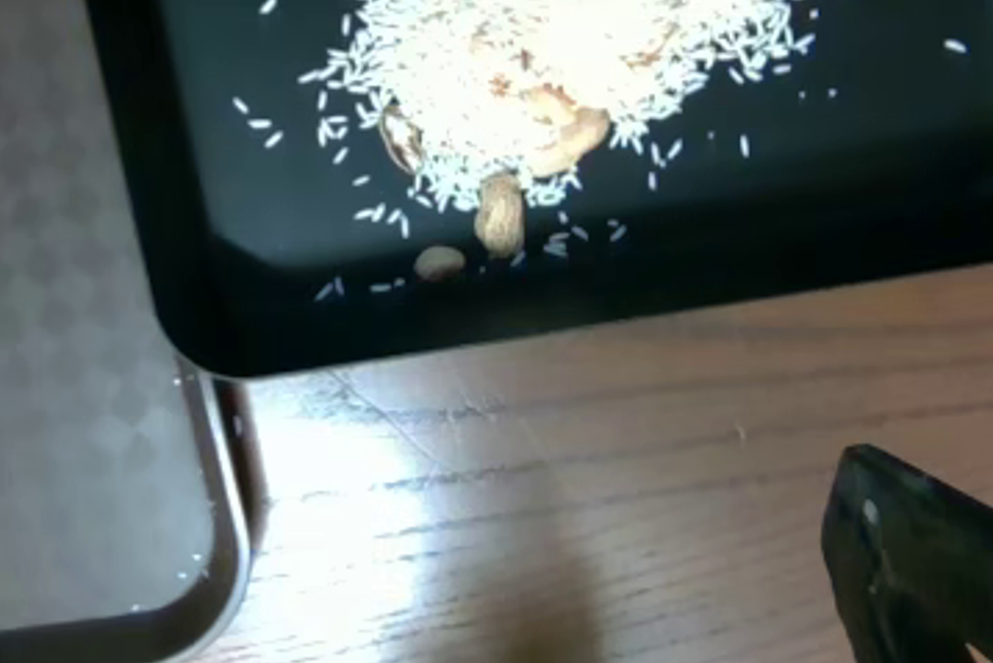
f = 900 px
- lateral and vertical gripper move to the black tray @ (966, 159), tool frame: right 7.2 inches / down 1.2 inches
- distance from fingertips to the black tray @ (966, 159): 10.3 inches
